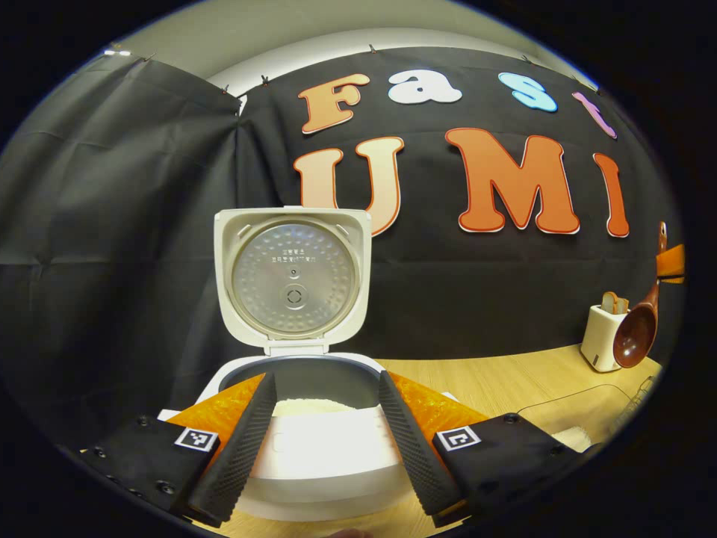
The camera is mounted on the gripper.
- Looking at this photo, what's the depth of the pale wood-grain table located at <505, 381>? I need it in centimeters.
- About 45 centimeters.
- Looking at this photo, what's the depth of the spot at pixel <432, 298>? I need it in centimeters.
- About 60 centimeters.
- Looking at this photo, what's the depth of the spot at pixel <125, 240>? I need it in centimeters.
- About 40 centimeters.
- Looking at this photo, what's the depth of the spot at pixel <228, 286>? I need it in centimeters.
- About 32 centimeters.
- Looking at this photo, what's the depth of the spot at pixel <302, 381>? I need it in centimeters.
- About 33 centimeters.
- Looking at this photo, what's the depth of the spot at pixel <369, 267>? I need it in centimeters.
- About 38 centimeters.
